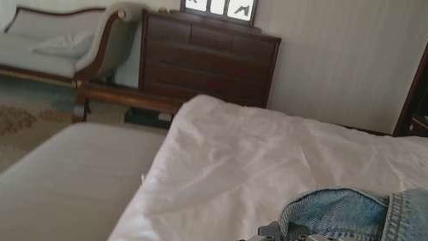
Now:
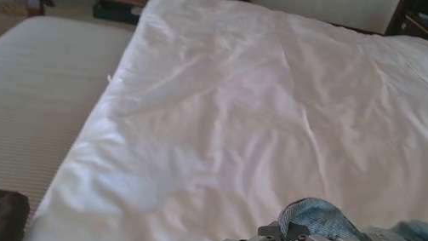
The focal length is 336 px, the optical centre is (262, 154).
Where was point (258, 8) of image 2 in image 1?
[277, 114]
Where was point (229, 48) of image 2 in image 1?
[253, 150]
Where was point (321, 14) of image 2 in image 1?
[331, 117]
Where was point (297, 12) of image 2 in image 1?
[309, 116]
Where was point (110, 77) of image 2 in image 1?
[143, 176]
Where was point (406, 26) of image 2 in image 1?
[414, 128]
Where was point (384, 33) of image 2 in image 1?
[393, 134]
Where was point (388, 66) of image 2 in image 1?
[403, 165]
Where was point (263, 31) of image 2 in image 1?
[283, 135]
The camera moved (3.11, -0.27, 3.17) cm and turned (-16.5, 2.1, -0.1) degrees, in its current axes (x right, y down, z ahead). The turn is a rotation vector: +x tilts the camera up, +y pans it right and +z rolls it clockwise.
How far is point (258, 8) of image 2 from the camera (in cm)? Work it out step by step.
In image 1: (277, 114)
Lens distortion: small
Corrected for the turn = (277, 114) rotated by (16.5, -2.1, 0.1) degrees = (265, 9)
Disparity in x = 265 − 258 = 7 px, too small to triangulate
Depth ≈ 140.8 cm
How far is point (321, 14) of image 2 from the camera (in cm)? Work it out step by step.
In image 1: (331, 117)
Lens distortion: small
Corrected for the turn = (331, 117) rotated by (16.5, -2.1, 0.1) degrees = (323, 14)
Disparity in x = 323 − 321 = 2 px, too small to triangulate
Depth ≈ 347.0 cm
